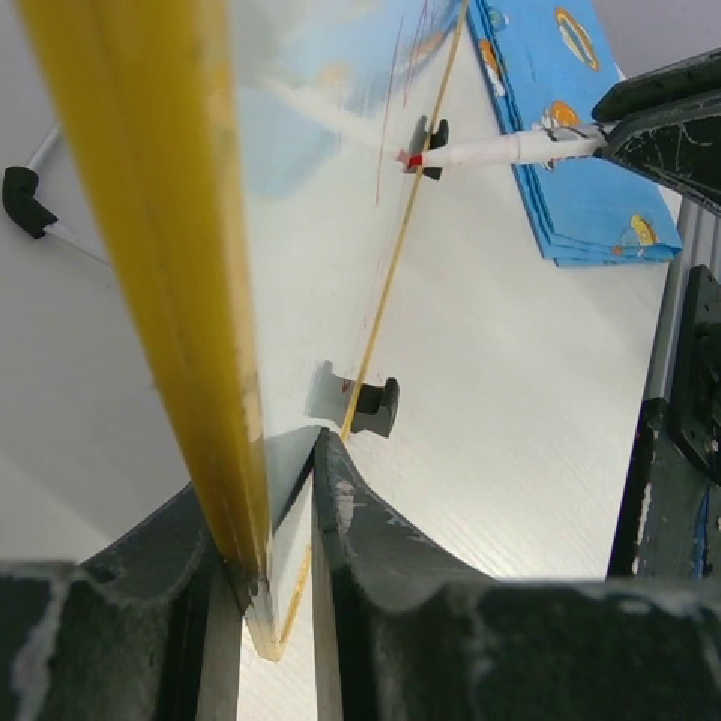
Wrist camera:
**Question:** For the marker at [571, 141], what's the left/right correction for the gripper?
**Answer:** 90 mm right

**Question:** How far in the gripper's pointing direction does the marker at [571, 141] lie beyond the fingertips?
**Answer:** 96 mm

